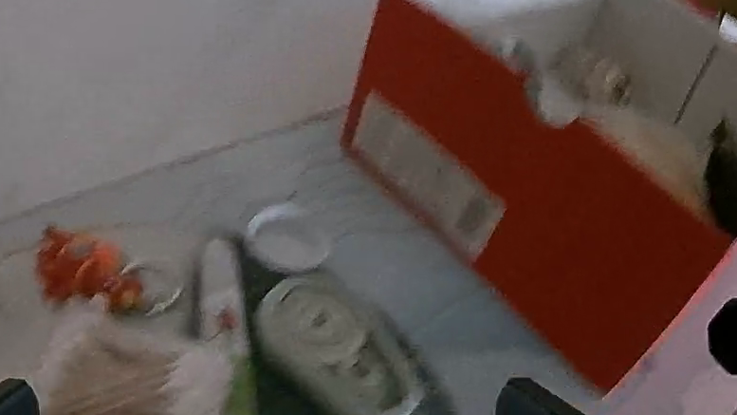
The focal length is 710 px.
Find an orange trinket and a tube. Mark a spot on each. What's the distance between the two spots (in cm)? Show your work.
Orange trinket: at (87, 267), depth ≈ 30.7 cm
Tube: at (225, 305), depth ≈ 30.2 cm
Gap across the image ≈ 6.3 cm
Depth gap = 30.7 − 30.2 = 0.5 cm
Distance = √(gap across the image² + depth gap²) = √(6.3² + 0.5²) = 6.3 cm
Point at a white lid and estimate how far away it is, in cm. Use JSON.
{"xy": [288, 235], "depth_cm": 34.6}
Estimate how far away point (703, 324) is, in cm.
36.1
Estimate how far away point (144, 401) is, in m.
0.243
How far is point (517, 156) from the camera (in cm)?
31.4
